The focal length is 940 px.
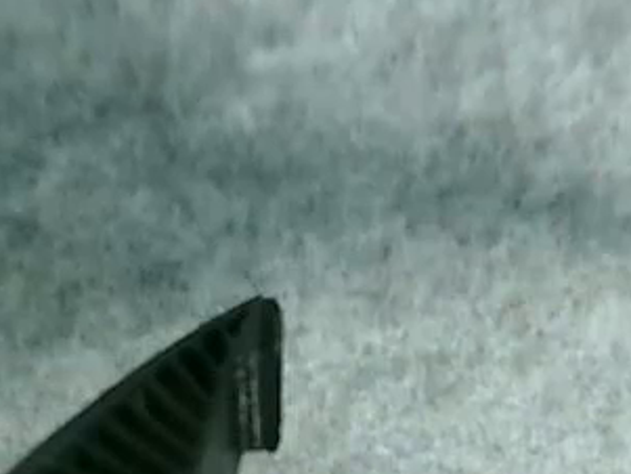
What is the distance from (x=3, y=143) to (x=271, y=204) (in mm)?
41

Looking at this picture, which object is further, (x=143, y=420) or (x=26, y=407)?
(x=26, y=407)

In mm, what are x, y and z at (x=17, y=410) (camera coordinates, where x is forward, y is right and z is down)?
(154, -46, 27)

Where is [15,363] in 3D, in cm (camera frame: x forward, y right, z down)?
(15.2, -4.6, 1.9)

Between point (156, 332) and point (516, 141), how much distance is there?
6.3 centimetres

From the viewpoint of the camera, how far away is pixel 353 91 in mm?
139

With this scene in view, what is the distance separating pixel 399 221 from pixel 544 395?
0.04m

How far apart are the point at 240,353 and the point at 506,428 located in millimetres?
58

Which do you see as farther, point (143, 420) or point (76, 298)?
point (76, 298)

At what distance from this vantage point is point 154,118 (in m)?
0.14

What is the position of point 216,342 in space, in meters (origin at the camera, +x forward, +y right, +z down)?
(0.115, -0.012, 0.013)

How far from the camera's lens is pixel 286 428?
0.15 meters

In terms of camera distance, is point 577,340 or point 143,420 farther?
point 577,340

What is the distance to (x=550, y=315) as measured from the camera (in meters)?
0.15

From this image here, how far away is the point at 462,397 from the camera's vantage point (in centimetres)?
15.1

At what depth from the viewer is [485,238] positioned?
14.5cm

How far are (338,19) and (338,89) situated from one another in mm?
10

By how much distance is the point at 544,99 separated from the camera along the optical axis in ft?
0.45

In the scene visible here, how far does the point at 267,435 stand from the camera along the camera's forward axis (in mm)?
117

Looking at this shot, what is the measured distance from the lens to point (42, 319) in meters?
0.15

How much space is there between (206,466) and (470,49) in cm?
7.1
